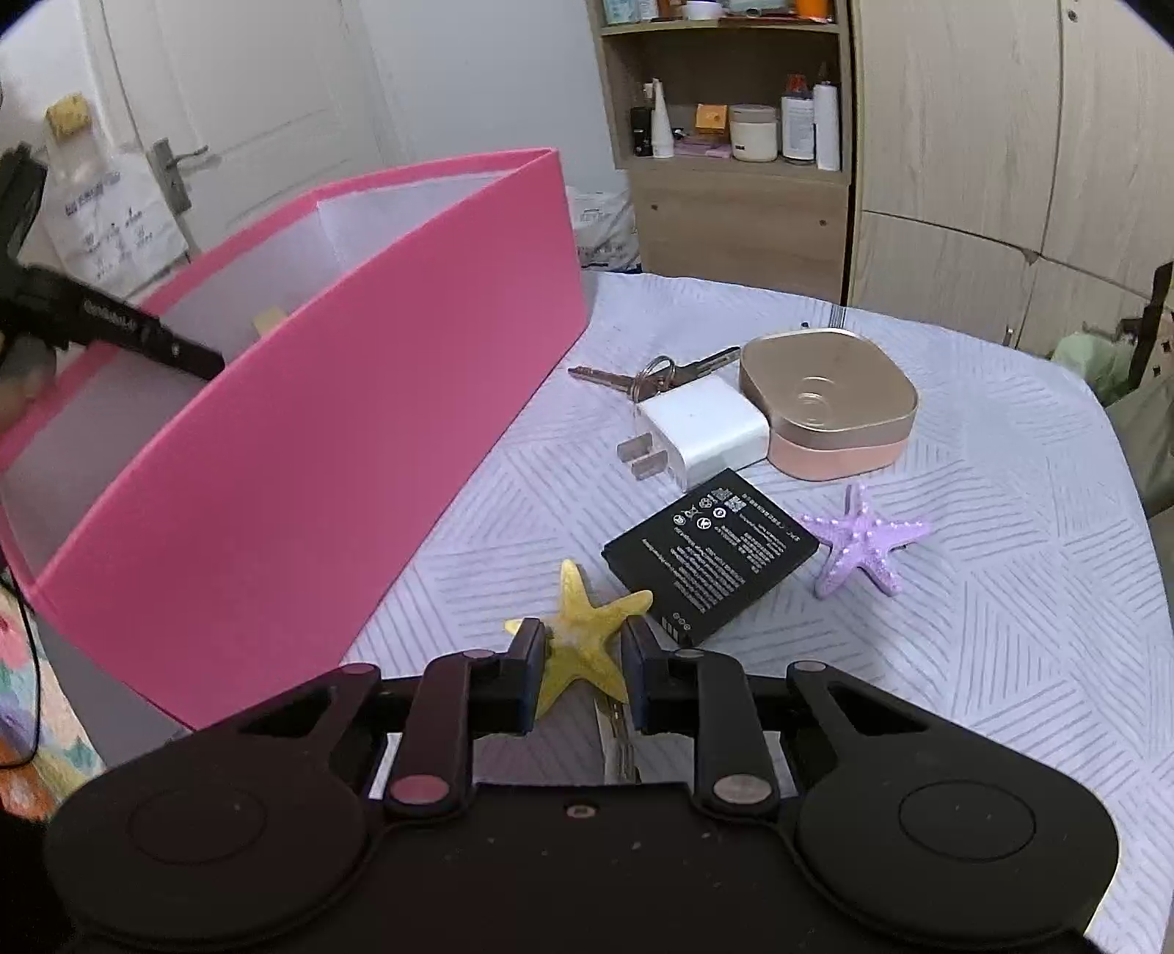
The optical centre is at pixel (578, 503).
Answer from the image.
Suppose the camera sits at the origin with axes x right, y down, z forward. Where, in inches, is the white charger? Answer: (1.7, -1.2, 8.0)
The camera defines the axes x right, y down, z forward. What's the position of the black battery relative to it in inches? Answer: (1.7, 0.6, 7.1)
